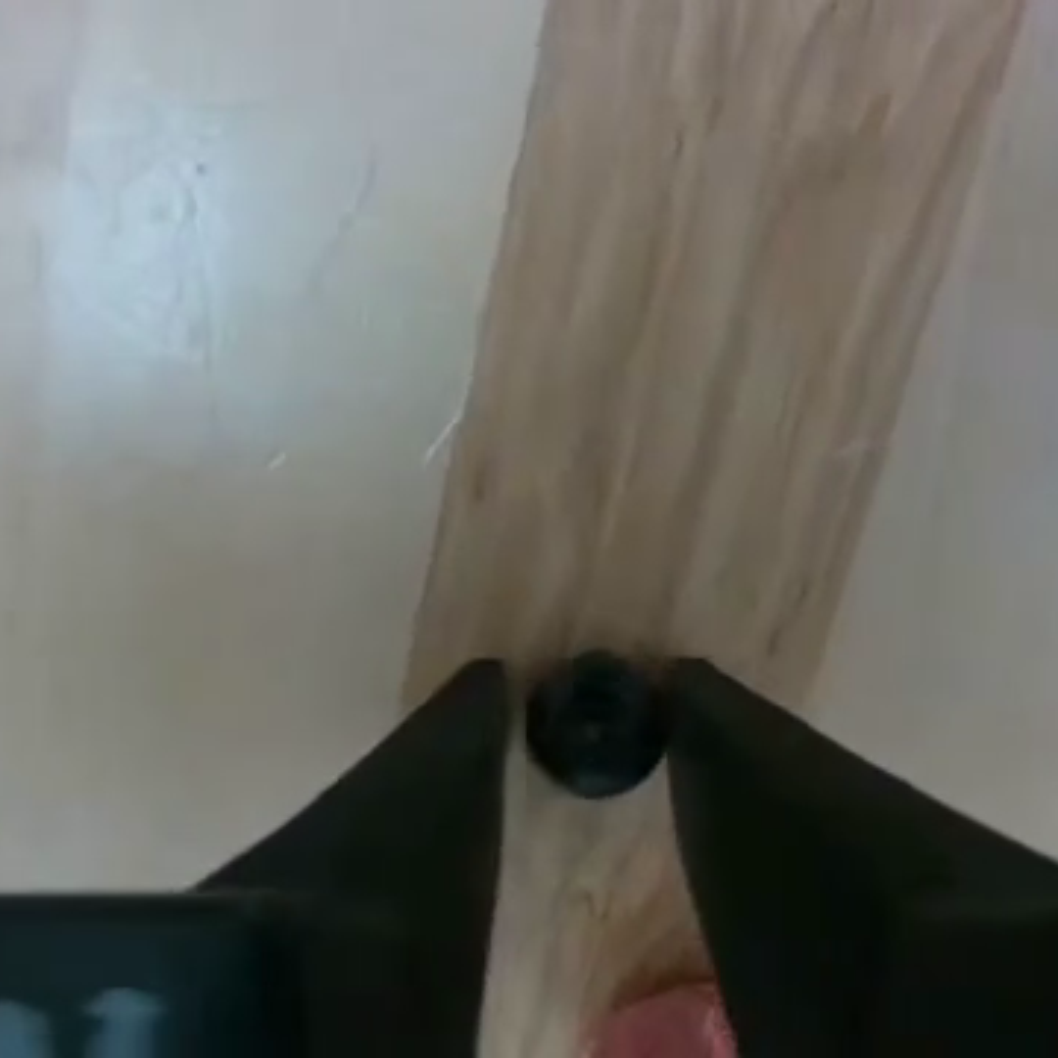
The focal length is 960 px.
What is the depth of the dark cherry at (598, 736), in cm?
9.8
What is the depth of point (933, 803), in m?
0.070
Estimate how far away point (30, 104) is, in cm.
8.8
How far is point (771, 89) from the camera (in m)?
0.089
